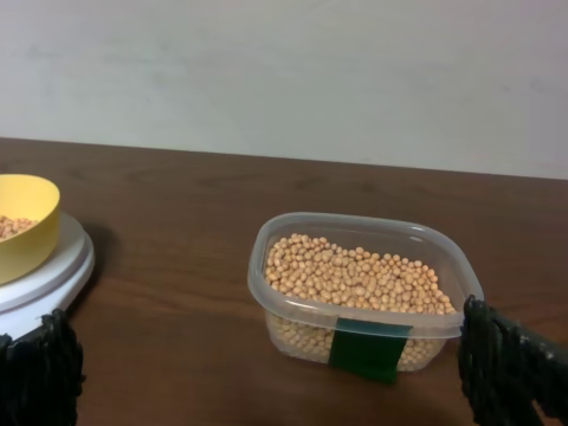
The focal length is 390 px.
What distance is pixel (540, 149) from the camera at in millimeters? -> roughly 582 mm
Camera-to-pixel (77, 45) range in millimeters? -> roughly 542 mm
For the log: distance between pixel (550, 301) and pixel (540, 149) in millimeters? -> roughly 306 mm
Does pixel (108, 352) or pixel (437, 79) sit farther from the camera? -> pixel (437, 79)
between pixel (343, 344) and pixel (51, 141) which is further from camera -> pixel (51, 141)
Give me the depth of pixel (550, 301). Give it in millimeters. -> roughly 366 mm
